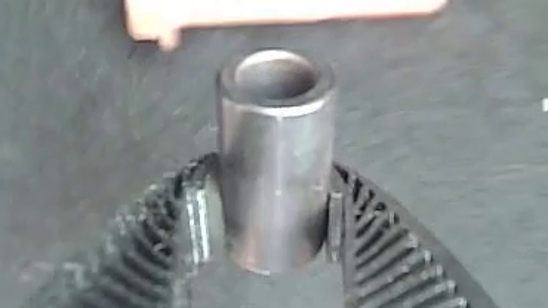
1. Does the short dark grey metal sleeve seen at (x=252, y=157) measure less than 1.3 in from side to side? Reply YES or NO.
YES
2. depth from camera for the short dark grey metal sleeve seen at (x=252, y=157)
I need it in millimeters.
~105 mm
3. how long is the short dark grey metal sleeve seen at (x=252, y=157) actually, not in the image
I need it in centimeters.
~3.9 cm
